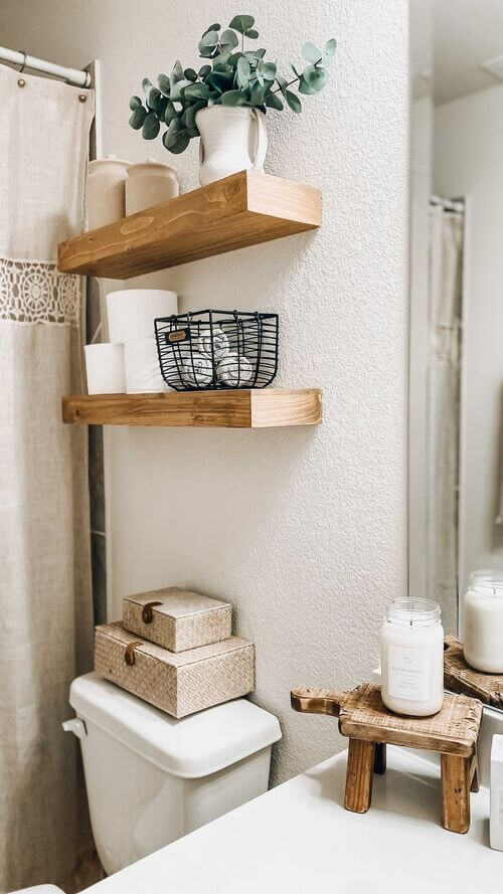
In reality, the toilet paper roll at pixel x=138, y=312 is 0.13m wide.
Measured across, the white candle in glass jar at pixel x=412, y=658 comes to 0.08m.
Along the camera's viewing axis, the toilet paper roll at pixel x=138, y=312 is 1.87m out.
